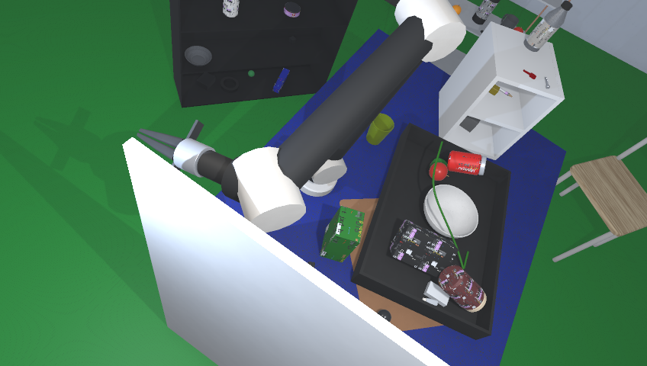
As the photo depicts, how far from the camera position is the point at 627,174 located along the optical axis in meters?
2.416

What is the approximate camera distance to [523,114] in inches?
57.20

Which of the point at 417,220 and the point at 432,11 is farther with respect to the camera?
the point at 417,220

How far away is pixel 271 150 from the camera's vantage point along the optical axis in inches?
28.09

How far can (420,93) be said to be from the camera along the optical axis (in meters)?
1.655

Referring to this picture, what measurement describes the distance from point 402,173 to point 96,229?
1434 mm

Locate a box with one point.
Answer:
(423, 248)

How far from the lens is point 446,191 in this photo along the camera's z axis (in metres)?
1.386

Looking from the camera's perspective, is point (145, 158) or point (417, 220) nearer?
point (145, 158)

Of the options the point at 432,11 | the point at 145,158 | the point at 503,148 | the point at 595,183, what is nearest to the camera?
the point at 145,158

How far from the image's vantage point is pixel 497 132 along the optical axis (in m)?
1.596

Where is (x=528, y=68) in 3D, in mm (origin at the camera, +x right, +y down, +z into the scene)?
(649, -364, 1317)

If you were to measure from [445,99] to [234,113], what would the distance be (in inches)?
51.80

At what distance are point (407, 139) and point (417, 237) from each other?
0.456 m

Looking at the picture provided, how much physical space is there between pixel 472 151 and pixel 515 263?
0.434 meters

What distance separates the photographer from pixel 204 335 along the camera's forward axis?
144.5 centimetres

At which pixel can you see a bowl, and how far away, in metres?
[452, 210], 1.395 metres

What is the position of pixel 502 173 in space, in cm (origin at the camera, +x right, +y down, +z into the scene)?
(63.5, -3.4, 147.5)

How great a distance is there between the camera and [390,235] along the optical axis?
4.231 ft

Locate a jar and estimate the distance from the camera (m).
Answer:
[466,162], 1.367 m

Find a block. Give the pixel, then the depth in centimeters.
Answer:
[436,293], 120.9 centimeters
